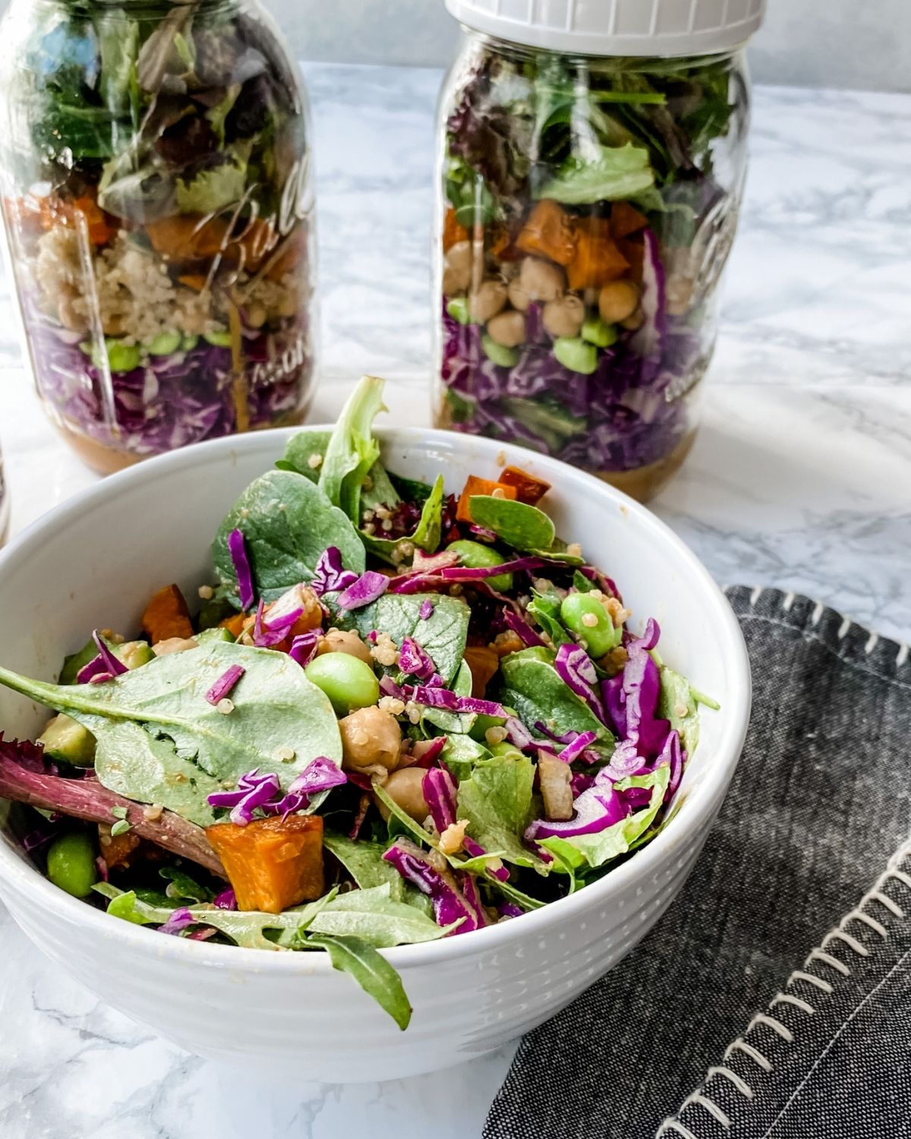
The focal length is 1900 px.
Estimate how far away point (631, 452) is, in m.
0.49
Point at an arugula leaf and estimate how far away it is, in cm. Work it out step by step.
Location: (218, 918)
Edge pixels: (92, 888), (307, 925)
Span in the image = sqrt((307 - 92)**2 + (925 - 888)**2) = 218 px
Physical span ~ 3.7 cm
Depth = focal length * physical span / span in the image = 1900 * 3.7 / 218 = 32.2 cm
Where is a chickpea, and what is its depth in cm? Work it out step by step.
Location: (369, 739)
Edge pixels: (348, 770), (389, 712)
Span in the image = sqrt((389 - 348)**2 + (770 - 712)**2) = 71 px
Physical span ~ 1.3 cm
Depth = focal length * physical span / span in the image = 1900 * 1.3 / 71 = 34.8 cm
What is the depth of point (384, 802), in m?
0.35
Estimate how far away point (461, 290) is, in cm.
47.4
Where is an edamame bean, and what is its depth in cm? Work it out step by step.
Location: (344, 681)
Edge pixels: (310, 662), (376, 701)
Span in the image = sqrt((376 - 310)**2 + (701 - 662)**2) = 77 px
Physical span ~ 1.5 cm
Depth = focal length * physical span / span in the image = 1900 * 1.5 / 77 = 37.0 cm
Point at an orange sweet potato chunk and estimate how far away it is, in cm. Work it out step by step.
Location: (271, 860)
Edge pixels: (215, 851), (321, 868)
Span in the image = sqrt((321 - 215)**2 + (868 - 851)**2) = 107 px
Physical span ~ 1.9 cm
Depth = focal length * physical span / span in the image = 1900 * 1.9 / 107 = 33.7 cm
